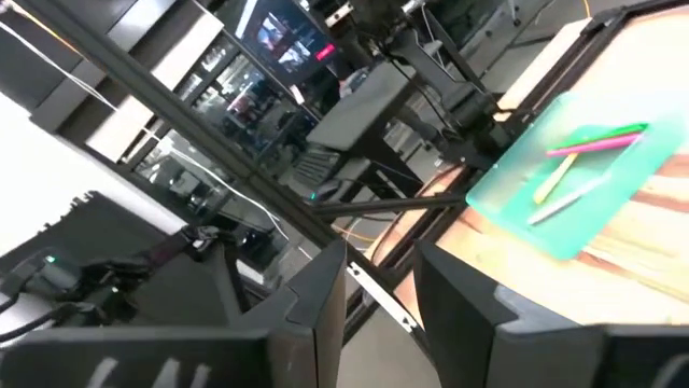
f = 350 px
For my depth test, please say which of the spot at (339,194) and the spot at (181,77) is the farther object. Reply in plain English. As for the spot at (339,194) and the spot at (181,77), the farther away is the spot at (181,77).
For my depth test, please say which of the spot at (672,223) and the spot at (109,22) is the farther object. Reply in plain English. As for the spot at (672,223) and the spot at (109,22), the farther away is the spot at (109,22).
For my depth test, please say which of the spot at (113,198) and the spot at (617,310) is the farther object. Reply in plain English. As for the spot at (113,198) and the spot at (617,310), the farther away is the spot at (113,198).
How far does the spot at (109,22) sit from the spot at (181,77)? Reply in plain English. In the real scene, the spot at (181,77) and the spot at (109,22) are separated by 0.66 m, point to point.
